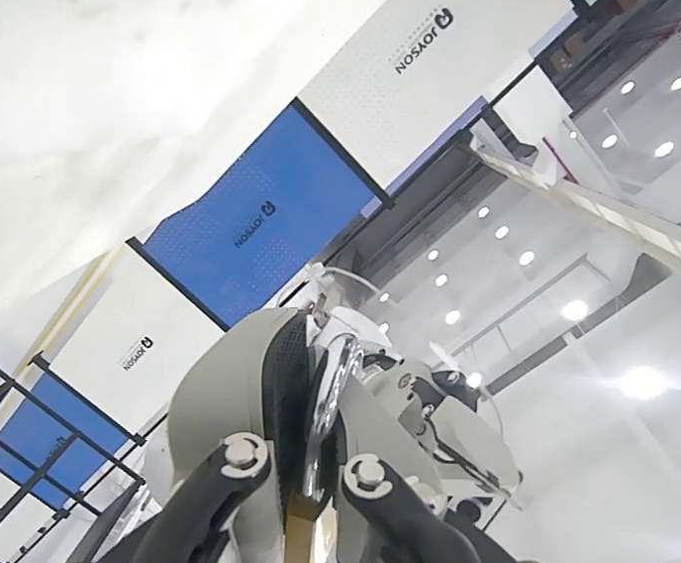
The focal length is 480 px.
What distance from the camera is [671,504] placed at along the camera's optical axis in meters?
6.627

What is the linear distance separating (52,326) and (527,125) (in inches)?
424.26

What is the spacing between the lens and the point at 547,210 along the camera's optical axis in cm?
1179.6

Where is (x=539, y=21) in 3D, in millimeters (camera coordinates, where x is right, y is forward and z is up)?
(1086, 2792, 1410)

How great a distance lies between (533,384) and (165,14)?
34.567 feet

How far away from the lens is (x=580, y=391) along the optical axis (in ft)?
29.126

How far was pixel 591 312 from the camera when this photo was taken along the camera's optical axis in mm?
10037

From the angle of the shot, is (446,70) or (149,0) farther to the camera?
(446,70)

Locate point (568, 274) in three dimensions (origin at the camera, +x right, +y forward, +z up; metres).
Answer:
(5.009, 10.653, 0.151)

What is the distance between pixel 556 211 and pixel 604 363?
4230mm

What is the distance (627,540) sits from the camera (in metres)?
6.787

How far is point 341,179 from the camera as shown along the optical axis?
3.233 m

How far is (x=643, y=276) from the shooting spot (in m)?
9.834

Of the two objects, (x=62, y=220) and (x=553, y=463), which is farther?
(x=553, y=463)

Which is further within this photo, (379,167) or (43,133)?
(379,167)

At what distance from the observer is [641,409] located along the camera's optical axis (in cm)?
776.3

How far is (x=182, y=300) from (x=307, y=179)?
1.359 meters
